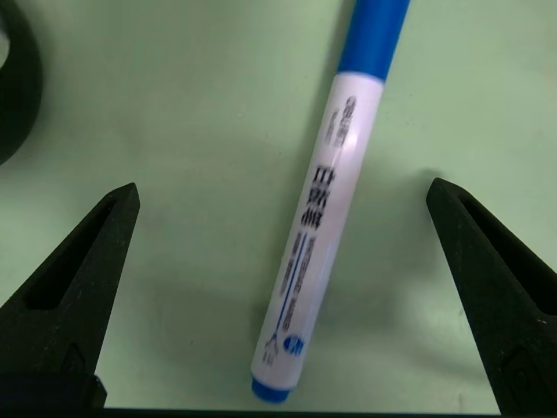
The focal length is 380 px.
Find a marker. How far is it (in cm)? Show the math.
Location: (378, 18)
Endpoints: (302, 190), (350, 204)
Apparent size = √((350 − 302)² + (204 − 190)²) = 50 px
True size ≈ 1.6 cm
Depth = focal length × true size / apparent size = 380 × 1.6 / 50 = 12.2 cm
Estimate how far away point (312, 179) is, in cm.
12.1
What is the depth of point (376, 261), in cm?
13.7
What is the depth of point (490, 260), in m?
0.091
